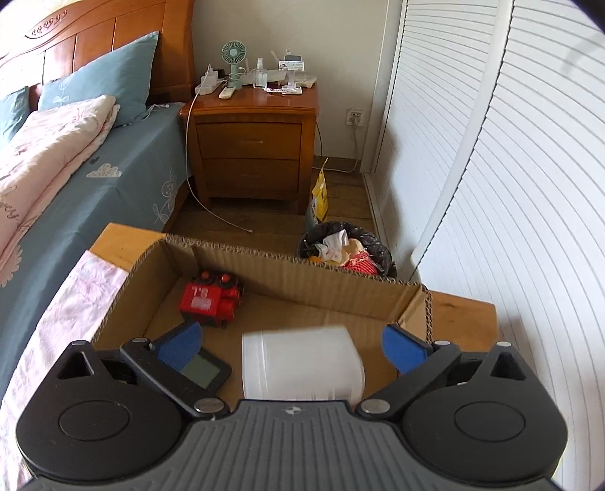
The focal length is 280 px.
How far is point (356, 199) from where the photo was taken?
1286 mm

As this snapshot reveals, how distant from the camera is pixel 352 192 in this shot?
1.318m

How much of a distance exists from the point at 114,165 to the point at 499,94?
0.915m

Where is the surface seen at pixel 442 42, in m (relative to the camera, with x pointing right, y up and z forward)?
(0.406, 0.589, 0.512)

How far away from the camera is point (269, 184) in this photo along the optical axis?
1071mm

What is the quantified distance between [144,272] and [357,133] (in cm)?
128.7

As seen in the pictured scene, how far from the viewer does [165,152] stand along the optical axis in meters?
0.814

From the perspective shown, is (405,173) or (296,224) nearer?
(405,173)

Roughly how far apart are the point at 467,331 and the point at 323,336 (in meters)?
0.184

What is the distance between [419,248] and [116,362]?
75.9cm

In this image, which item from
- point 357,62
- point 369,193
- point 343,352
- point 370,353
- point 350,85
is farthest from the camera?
point 369,193

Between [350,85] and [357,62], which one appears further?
[350,85]

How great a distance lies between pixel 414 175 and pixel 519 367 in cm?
88.3

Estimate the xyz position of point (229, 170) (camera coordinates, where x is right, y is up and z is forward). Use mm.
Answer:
(-241, 340, 1022)

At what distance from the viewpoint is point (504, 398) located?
0.046m

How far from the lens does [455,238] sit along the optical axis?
535 mm

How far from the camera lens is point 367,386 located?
0.220m

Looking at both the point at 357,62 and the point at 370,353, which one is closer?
the point at 370,353

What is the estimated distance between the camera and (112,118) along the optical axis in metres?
0.728

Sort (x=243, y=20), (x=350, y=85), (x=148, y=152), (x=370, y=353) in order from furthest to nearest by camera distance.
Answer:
(x=350, y=85) > (x=243, y=20) > (x=148, y=152) > (x=370, y=353)

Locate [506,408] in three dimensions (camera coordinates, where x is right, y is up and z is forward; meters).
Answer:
(0.048, -0.033, 0.043)

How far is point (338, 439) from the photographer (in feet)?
0.145

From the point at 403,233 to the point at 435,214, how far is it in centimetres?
30.1
